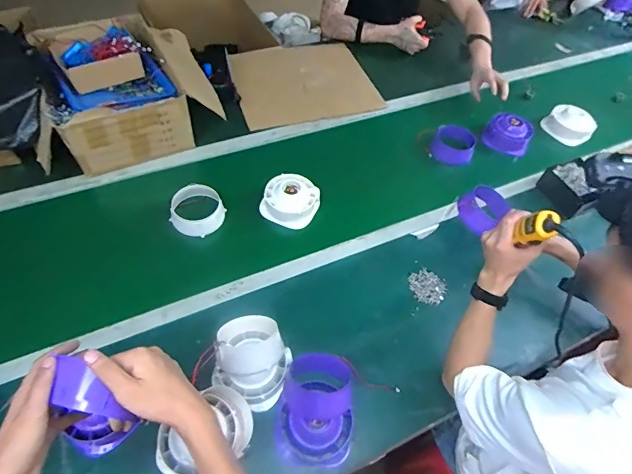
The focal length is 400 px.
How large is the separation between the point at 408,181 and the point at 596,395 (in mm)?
776

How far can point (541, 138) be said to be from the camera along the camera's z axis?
1352 mm

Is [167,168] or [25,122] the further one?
[167,168]

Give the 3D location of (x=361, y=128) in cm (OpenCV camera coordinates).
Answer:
(13.7, -33.2, 123.3)

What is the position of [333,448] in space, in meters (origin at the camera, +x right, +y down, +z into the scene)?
(0.030, 0.367, 0.699)

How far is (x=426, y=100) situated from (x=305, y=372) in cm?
99.0

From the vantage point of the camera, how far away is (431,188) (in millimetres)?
1240

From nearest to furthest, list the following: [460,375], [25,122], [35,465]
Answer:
[35,465] < [460,375] < [25,122]

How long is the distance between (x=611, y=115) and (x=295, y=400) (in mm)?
1423

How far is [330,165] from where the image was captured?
1.178 metres

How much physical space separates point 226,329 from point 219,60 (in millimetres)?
901

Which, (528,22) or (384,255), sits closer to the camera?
(384,255)

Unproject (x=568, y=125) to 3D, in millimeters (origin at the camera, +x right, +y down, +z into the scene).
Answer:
(776, -342, 1242)

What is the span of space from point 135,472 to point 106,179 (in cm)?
70.3

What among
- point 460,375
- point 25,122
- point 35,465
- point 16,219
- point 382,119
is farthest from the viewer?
point 382,119

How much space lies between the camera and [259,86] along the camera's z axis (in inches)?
50.01

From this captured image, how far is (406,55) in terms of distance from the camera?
1.478m

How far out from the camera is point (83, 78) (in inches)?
39.78

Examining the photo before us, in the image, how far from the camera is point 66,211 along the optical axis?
1.041 m

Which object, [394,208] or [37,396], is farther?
[394,208]

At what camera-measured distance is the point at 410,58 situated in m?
1.479

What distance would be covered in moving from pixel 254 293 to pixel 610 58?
5.285 ft

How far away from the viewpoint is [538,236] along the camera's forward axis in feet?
1.878
